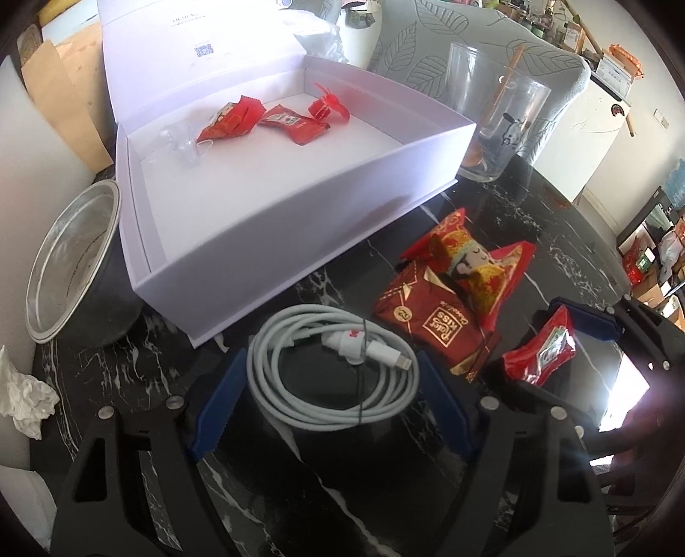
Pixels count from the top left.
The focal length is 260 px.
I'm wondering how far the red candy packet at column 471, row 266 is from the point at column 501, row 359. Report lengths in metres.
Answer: 0.060 m
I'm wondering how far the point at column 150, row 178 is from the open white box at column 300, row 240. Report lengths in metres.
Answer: 0.178 m
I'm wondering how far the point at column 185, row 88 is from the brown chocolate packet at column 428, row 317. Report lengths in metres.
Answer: 0.288 m
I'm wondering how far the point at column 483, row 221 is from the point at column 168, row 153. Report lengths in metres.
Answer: 0.291 m
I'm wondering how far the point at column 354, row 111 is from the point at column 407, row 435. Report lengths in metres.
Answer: 0.277 m
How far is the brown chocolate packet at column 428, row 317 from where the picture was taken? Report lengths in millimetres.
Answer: 123 mm
